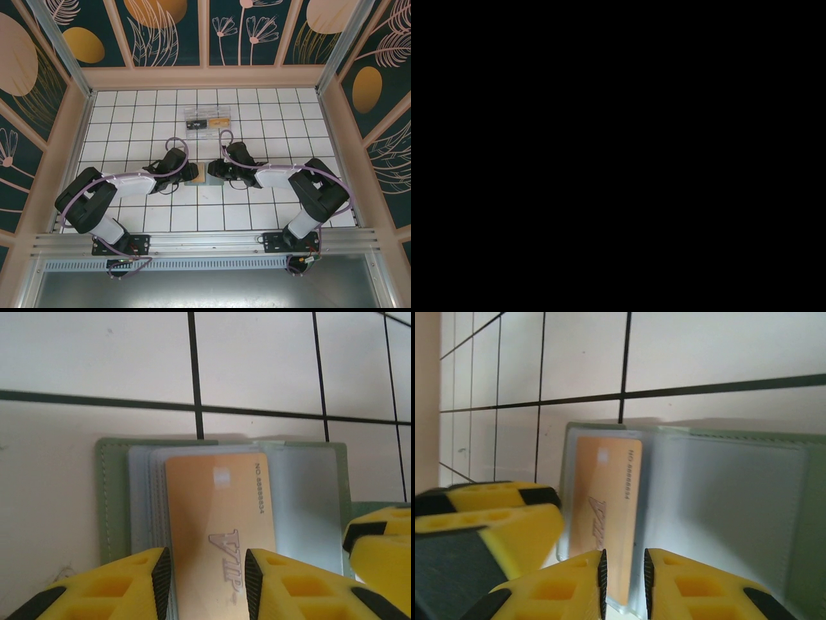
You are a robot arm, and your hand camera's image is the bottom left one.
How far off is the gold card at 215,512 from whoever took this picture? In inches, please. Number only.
4.3
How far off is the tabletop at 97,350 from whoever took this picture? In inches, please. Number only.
4.2
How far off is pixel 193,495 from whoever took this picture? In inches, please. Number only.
4.2
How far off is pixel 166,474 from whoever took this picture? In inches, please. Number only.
4.1
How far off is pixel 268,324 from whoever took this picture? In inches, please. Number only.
6.2
